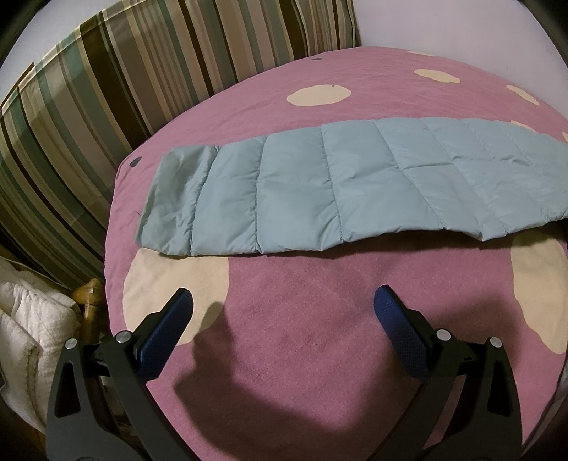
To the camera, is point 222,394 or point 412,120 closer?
point 222,394

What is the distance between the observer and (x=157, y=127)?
0.445m

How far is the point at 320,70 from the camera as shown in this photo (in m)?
0.392

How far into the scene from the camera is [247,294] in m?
0.114

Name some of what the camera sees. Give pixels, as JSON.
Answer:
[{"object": "striped cushion", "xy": [89, 106]}, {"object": "wooden post", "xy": [91, 289]}]

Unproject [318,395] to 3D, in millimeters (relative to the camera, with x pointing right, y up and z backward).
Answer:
(15, -74, -76)

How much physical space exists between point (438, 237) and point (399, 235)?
0.085ft

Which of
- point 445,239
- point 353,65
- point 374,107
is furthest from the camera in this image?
point 353,65

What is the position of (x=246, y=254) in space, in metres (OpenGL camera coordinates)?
(-0.023, -0.014, -0.129)

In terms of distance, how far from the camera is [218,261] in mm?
131

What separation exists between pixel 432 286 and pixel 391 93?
291mm

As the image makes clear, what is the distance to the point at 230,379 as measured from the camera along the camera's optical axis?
0.286 feet

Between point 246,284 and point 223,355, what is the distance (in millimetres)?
42

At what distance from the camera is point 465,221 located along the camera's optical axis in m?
0.094

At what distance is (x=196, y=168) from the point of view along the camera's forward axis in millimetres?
177

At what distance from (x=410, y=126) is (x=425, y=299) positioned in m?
0.157

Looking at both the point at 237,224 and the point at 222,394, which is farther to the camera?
the point at 237,224

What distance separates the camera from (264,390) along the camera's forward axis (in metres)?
0.082
